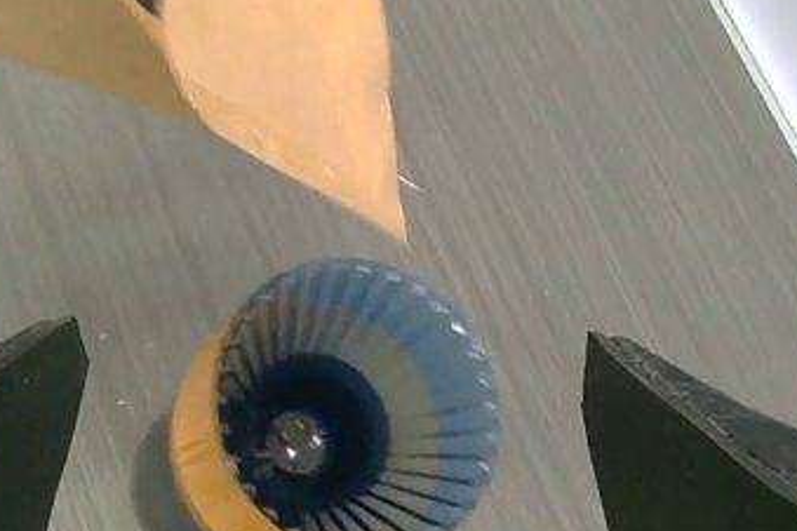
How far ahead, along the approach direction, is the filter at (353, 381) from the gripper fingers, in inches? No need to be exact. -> 4 inches
